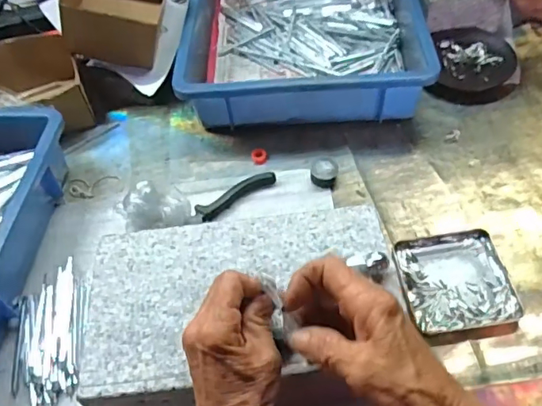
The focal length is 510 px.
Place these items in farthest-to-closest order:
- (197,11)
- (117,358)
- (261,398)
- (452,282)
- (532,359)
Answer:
1. (197,11)
2. (452,282)
3. (532,359)
4. (117,358)
5. (261,398)

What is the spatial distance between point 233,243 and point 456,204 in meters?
0.25

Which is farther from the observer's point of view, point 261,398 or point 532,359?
point 532,359

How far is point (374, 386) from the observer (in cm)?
27.1

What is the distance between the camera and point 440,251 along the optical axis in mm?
503

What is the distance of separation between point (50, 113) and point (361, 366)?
0.45 metres

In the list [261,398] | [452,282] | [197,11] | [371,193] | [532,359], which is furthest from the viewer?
[197,11]

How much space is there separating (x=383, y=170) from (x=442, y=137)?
0.292 feet

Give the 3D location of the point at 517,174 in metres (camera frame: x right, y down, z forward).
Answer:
(0.268, -0.031, 0.554)

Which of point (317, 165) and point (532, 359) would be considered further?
point (317, 165)

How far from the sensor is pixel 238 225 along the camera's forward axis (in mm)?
446

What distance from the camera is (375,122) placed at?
0.62 meters

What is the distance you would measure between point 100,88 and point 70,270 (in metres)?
0.27

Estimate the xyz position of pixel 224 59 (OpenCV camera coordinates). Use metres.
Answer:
(-0.065, -0.200, 0.710)

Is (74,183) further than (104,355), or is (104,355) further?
(74,183)

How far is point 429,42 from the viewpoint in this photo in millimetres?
583

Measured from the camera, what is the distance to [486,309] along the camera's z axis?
0.46m

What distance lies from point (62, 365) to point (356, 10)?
0.59 meters

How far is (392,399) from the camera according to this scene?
0.27 m

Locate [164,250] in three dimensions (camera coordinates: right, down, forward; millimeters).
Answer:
(-91, 41, 435)

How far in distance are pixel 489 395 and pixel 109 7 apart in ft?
2.21

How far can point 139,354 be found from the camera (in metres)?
0.38

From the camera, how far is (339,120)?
0.61m
